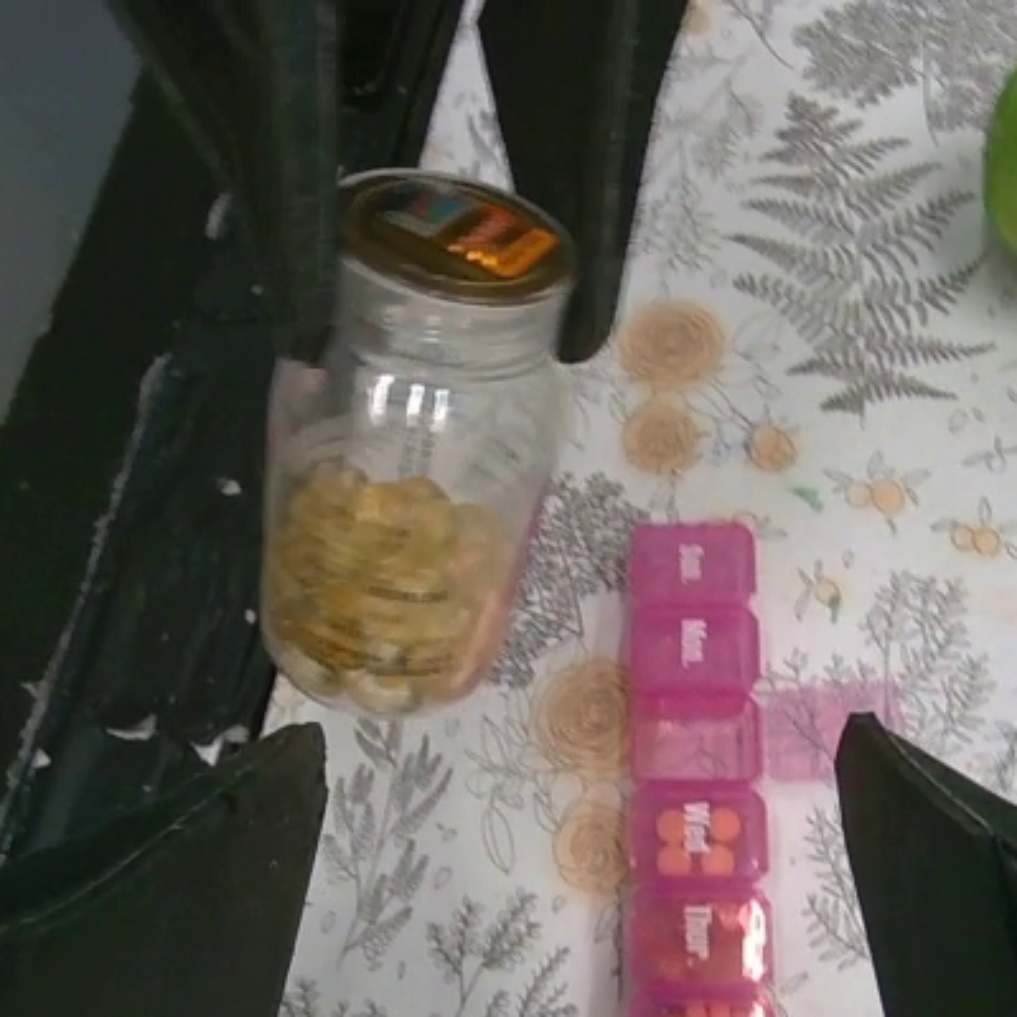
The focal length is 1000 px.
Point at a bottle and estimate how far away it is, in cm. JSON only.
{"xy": [413, 451], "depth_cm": 15.4}
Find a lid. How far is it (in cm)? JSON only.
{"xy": [451, 235], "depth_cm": 14.9}
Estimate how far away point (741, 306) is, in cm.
37.9
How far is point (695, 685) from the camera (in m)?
0.301
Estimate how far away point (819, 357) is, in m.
0.369
